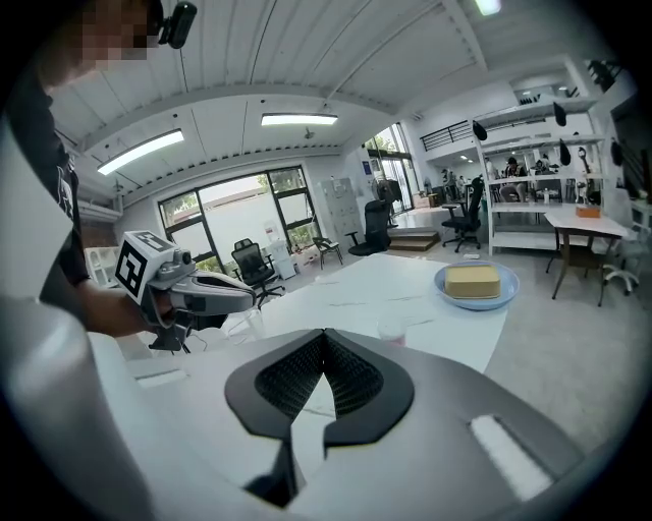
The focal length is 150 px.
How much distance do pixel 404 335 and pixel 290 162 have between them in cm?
413.9

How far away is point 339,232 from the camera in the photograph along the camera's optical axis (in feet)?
11.84

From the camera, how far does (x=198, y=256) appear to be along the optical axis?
2.81 metres

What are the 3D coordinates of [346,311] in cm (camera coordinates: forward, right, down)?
(46.9, 6.3, 17.9)

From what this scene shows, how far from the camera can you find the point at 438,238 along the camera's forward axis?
270.2 cm

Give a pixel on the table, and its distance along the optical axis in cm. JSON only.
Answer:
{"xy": [357, 286], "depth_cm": 60.5}

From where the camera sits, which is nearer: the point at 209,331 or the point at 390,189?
the point at 209,331

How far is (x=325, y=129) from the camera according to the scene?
108.52 inches

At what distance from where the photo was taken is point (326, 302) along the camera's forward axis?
0.55m

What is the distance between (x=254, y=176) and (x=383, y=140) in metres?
5.07

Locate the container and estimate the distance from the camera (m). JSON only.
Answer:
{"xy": [389, 329], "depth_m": 0.260}

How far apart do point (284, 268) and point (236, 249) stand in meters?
1.08

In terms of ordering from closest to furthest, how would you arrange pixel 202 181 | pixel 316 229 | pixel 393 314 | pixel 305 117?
pixel 393 314 < pixel 305 117 < pixel 202 181 < pixel 316 229

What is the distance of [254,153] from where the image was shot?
9.283ft

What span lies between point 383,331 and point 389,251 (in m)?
3.08

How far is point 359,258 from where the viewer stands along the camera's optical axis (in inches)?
122.30

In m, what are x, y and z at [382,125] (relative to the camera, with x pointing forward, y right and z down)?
(2.627, 1.200, -2.802)

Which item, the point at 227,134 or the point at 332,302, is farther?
the point at 227,134

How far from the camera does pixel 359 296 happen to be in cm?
52.9
